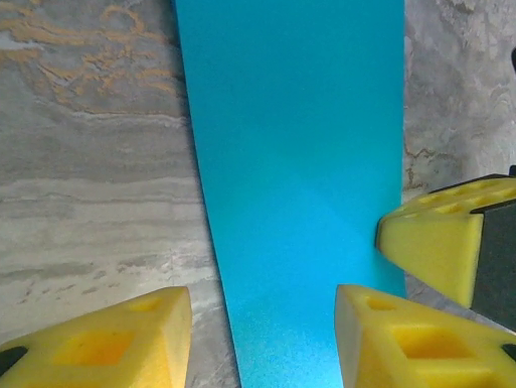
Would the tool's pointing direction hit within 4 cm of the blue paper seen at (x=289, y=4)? No
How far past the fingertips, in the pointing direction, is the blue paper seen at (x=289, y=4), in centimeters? 6.0
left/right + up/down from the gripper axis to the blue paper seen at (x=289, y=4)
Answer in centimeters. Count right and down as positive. [0.8, -6.2]
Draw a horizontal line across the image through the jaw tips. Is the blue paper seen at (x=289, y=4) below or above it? Above
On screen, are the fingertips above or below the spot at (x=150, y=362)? Above
